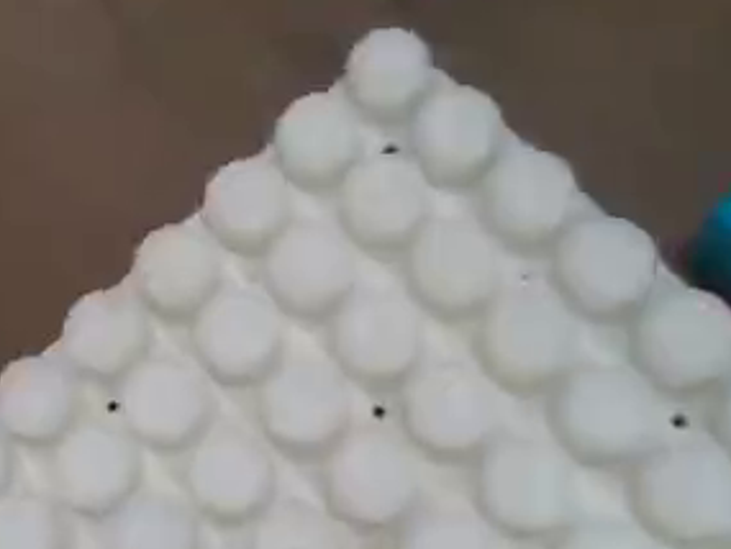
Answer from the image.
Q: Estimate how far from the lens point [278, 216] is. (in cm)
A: 32.4 centimeters
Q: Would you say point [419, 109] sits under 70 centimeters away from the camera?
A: yep
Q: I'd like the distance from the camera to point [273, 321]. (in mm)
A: 313 millimeters
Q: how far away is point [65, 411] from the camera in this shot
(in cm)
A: 30.9 centimeters
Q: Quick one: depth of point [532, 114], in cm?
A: 36.8 centimeters
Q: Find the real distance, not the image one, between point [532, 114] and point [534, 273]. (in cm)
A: 7.2 centimeters
